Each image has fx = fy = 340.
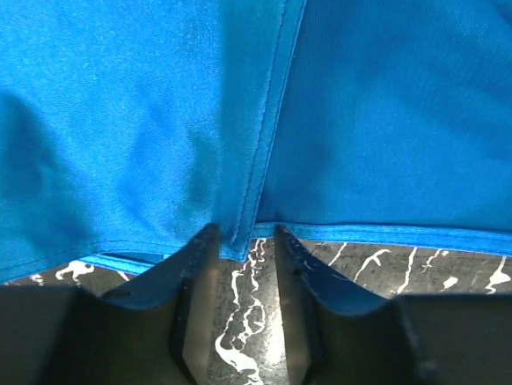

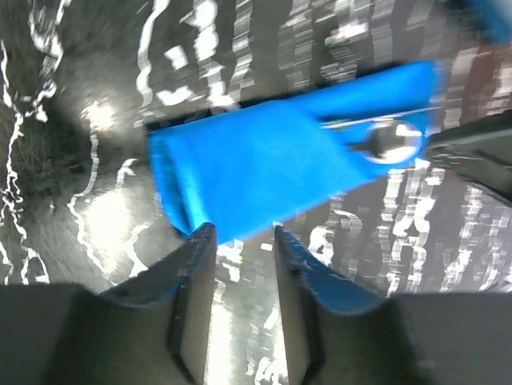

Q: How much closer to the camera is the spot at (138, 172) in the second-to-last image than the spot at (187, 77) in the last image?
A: 6 cm
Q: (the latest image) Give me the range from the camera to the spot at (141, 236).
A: 20 cm
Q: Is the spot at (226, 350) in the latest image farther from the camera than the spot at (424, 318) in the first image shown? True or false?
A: true
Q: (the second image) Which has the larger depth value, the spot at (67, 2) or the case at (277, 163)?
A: the case at (277, 163)
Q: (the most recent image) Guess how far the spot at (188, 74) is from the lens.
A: 19 cm
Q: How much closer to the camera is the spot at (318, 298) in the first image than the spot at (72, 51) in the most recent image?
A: 8 cm
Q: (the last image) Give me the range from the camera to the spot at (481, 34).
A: 37 cm
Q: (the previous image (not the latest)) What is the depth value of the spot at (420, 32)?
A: 11 cm
